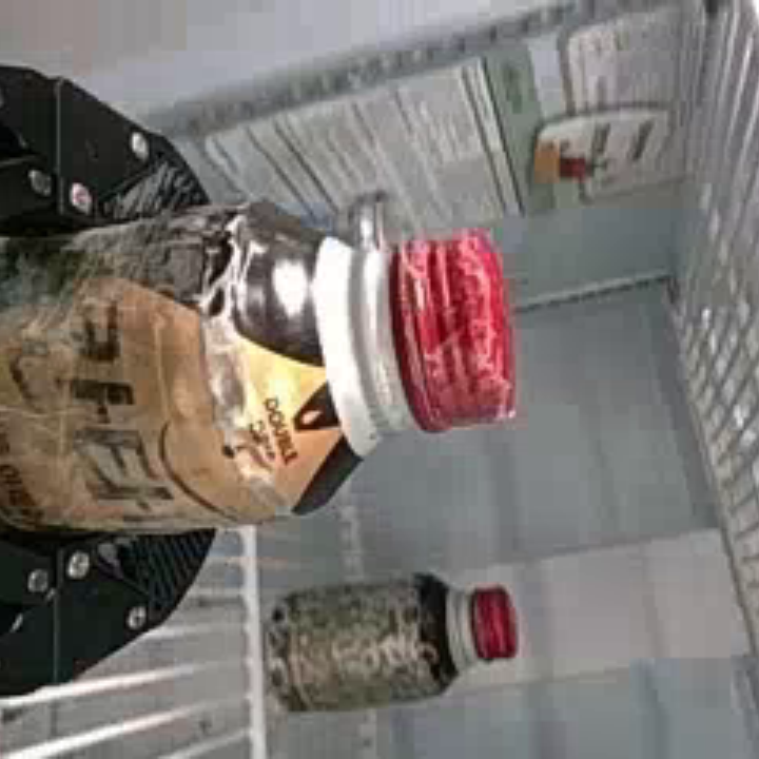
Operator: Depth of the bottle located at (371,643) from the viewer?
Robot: The bottle located at (371,643) sits 34.8cm from the camera.
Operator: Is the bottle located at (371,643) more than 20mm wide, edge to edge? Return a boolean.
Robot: True
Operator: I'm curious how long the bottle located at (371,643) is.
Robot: Along its longest axis, the bottle located at (371,643) measures 13.0cm.
